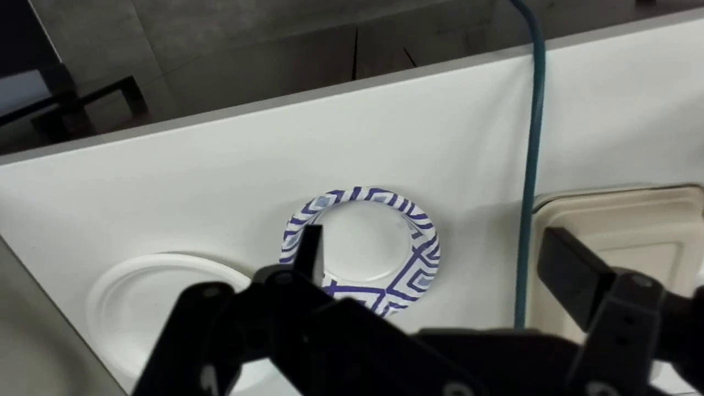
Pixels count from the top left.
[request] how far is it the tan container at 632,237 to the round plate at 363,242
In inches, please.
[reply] 9.2in
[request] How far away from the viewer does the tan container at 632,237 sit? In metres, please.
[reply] 0.324m
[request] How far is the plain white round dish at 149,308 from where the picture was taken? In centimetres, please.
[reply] 45.9cm
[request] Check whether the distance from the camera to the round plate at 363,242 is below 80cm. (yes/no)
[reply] yes
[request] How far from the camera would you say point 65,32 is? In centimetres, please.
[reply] 113.2cm
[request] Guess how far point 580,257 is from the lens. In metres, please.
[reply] 0.133m
